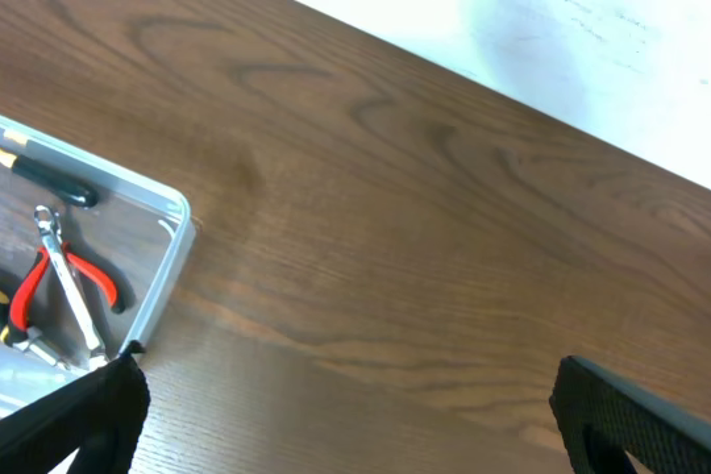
Please find the distance between the small metal wrench and the gripper's fingertips.

About 16.5 in

